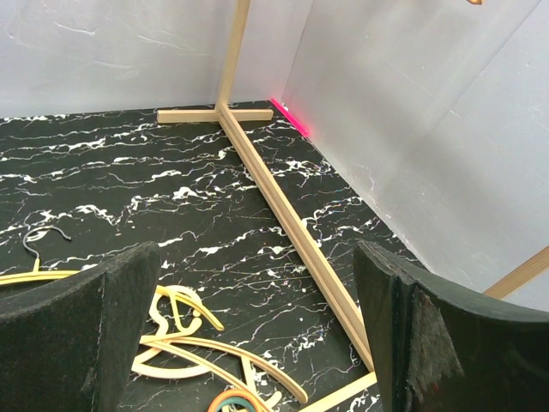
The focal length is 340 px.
The camera sees the spot at (500,39) at a depth of 487mm.
The spot at (346,249) sits deeper in the scene than the spot at (321,324), by 117mm.
For the spot at (468,181) versus the spot at (174,99), closer to the camera is the spot at (468,181).
In the real scene, the spot at (152,238) and the spot at (321,324) are separated by 277mm, point to point.
Seen from the camera, the spot at (316,103) lies at a depth of 802mm.
In camera coordinates, the spot at (152,238) has a depth of 500mm.
Taking depth into account, the spot at (500,39) and the spot at (468,181) are 214mm apart.
